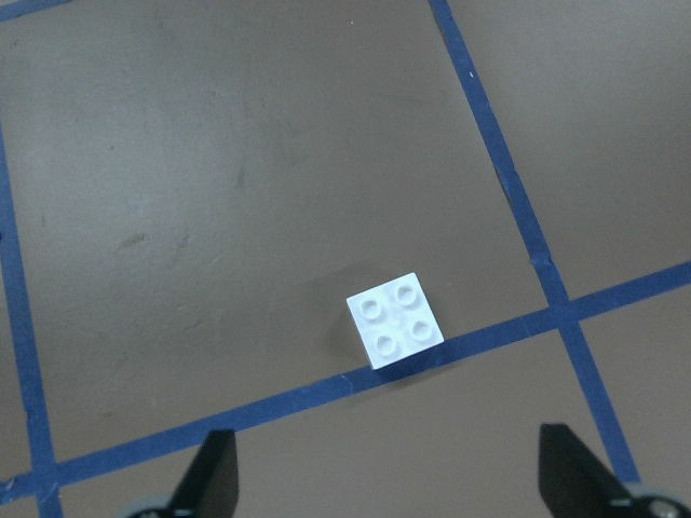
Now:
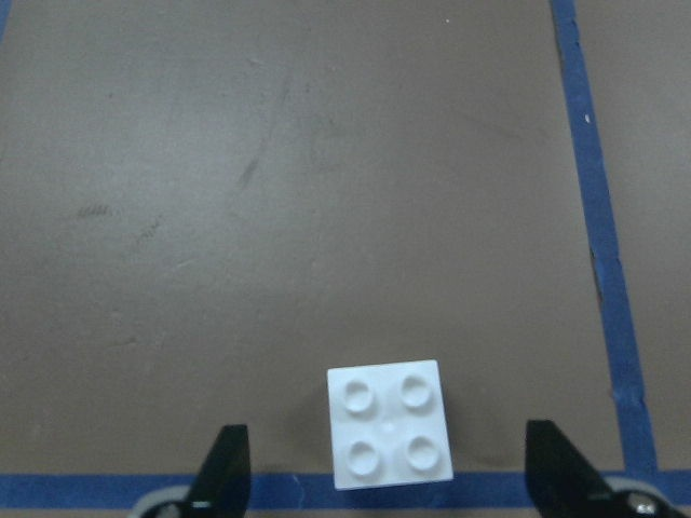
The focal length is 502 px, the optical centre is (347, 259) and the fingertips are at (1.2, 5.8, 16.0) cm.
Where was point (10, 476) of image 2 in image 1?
[147, 437]
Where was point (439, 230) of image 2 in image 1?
[390, 184]
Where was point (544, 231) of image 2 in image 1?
[461, 165]
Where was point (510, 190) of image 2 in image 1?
[431, 142]
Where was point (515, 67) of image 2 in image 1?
[411, 47]
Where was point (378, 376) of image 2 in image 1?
[380, 292]
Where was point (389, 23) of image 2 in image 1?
[308, 34]
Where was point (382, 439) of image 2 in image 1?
[394, 330]
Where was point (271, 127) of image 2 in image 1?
[246, 141]
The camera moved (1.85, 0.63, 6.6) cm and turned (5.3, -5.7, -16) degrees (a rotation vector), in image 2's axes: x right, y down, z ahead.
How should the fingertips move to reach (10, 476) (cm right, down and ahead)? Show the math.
Match in image 1: (147, 437)
Lens distortion: small
With the camera's turn undone = (147, 437) rotated by (-5.3, 5.7, 16) degrees = (150, 427)
Parallax in x = 150 − 10 = 140 px
Pixels from centre = 150 − 347 = -197 px
Depth = (focal length × move right − pixels from centre × move ahead) / parallax = (502 × 1.85 − (-197) × 6.6) / 140 = (928.7 − (-1300.2)) / 140 = 2228.9 / 140 = 15.9 cm
Right of the camera ≈ -10.8 cm
Down from the camera ≈ 7.0 cm
Offset = (right, down, depth) − fingertips = (-10.8, 7.0, 15.9) − (1.2, 5.8, 16.0) = (-12.0, 1.2, -0.1) cm
Between the fingers? no
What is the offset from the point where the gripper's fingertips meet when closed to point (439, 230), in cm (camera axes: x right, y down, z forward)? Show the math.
Match in image 1: (390, 184)
Lens distortion: small
With the camera's turn undone = (390, 184) rotated by (-5.3, 5.7, 16) degrees = (453, 251)
Parallax in y = 251 − 230 = 21 px
Pixels from centre = 251 − 259 = -8 px
Depth = (focal length × move down − pixels from centre × move ahead) / parallax = (502 × 0.63 − (-8) × 6.6) / 21 = (316.26 − (-52.8)) / 21 = 369.06 / 21 = 17.6 cm
Right of the camera = (x − centre x) × depth / focal length = (439 − 347) × 17.6 / 502 = 3.2 cm
Down from the camera = (y − centre y) × depth / focal length = (230 − 259) × 17.6 / 502 = -1.0 cm
Offset = (right, down, depth) − fingertips = (3.2, -1.0, 17.6) − (1.2, 5.8, 16.0) = (2.0, -6.8, 1.6) cm
Between the fingers? no
